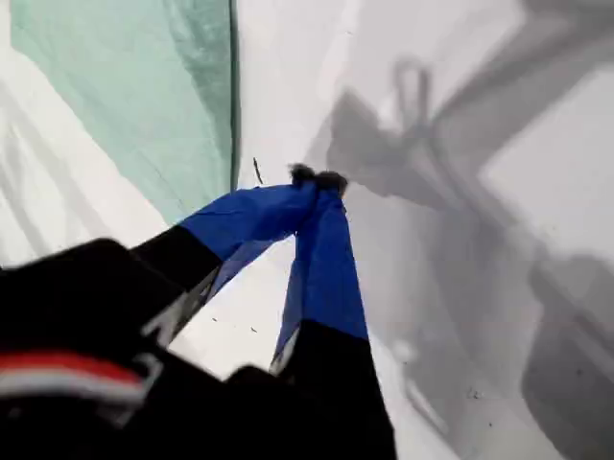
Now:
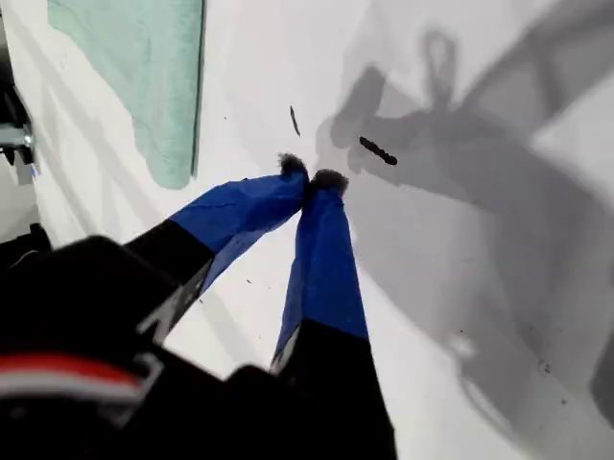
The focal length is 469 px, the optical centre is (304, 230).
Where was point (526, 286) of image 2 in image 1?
[460, 303]
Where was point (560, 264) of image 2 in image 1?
[485, 282]
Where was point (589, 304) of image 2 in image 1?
[510, 316]
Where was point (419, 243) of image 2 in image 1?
[371, 269]
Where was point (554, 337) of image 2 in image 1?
[485, 347]
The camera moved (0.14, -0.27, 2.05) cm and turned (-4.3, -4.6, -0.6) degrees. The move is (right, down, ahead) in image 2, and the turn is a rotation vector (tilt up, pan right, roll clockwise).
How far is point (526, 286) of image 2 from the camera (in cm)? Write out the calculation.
Match in image 1: (460, 303)
Lens distortion: small
Without the rotation = (460, 303) rotated by (4.3, 4.6, 0.6) degrees = (501, 271)
Disparity in x = 501 − 526 = -25 px
Pixels from centre = 501 − 304 = 197 px
Depth = (focal length × move right − pixels from centre × move ahead) / disparity = (469 × 0.14 − 197 × 2.05) / (-25) = (65.66 − 403.85) / (-25) = -338.19 / (-25) = 13.5 cm
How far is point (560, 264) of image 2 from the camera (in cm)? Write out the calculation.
Match in image 1: (485, 282)
Lens distortion: small
Without the rotation = (485, 282) rotated by (4.3, 4.6, 0.6) degrees = (528, 250)
Disparity in x = 528 − 560 = -32 px
Pixels from centre = 528 − 304 = 224 px
Depth = (focal length × move right − pixels from centre × move ahead) / disparity = (469 × 0.14 − 224 × 2.05) / (-32) = (65.66 − 459.2) / (-32) = -393.54 / (-32) = 12.3 cm
